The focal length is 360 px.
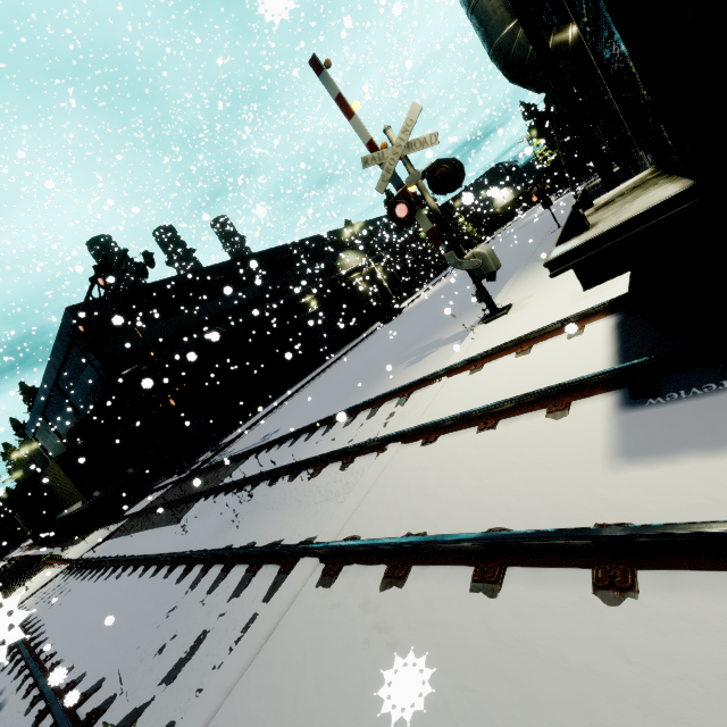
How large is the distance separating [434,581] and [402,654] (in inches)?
20.2

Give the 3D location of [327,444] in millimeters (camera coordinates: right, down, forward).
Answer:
(-786, 1785, 7988)

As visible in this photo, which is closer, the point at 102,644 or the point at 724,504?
the point at 724,504

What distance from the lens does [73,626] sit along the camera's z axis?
7.07 meters

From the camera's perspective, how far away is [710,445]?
7.62 feet

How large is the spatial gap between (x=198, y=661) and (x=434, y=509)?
278 centimetres

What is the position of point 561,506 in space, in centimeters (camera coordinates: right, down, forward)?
(141, 101, 258)

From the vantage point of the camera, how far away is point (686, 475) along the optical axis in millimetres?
2225

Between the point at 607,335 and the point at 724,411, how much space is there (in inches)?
87.1

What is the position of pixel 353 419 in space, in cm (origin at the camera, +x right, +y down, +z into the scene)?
(-23, 132, 852)

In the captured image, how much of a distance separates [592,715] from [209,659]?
342 cm

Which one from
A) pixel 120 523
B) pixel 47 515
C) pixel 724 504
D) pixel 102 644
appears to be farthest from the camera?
pixel 47 515

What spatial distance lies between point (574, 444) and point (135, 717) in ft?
15.2

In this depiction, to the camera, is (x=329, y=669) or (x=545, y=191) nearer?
(x=329, y=669)

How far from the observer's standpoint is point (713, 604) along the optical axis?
1.61m

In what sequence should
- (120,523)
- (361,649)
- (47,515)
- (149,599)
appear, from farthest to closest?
1. (47,515)
2. (120,523)
3. (149,599)
4. (361,649)

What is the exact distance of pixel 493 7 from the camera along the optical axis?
6.69 m

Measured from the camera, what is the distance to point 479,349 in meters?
7.31

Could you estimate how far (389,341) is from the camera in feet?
65.7

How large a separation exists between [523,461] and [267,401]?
2500 cm

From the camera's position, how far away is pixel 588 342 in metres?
4.66

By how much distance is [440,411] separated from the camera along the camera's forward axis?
218 inches

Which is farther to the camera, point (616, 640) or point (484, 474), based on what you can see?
point (484, 474)
